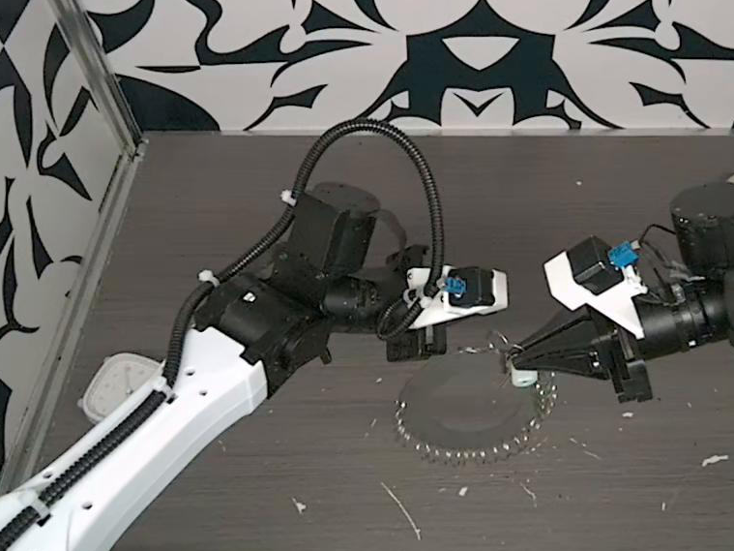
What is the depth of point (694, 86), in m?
1.209
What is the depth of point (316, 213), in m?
0.566
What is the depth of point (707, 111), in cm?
124.8
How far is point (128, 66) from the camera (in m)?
1.163
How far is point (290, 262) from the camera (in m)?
0.583
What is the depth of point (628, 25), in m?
1.115
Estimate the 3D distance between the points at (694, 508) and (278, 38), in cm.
86.6
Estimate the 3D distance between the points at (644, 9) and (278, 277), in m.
0.760
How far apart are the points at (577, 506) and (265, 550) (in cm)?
36.4
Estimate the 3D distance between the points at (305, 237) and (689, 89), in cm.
84.7
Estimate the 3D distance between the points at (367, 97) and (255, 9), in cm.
22.6
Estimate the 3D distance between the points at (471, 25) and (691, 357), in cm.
68.7
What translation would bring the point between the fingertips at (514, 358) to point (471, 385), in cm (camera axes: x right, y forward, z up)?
-3.5, 2.4, -2.8
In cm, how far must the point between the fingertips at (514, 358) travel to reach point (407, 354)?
9.9
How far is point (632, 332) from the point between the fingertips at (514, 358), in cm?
10.5
